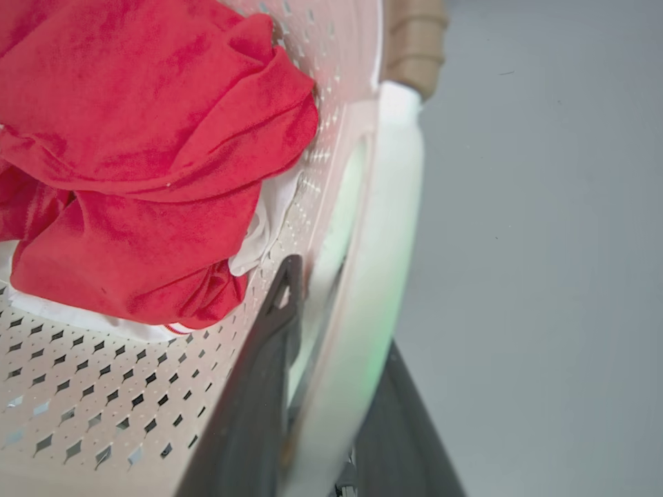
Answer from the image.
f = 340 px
| red clothes (x, y) | (x=114, y=172) |
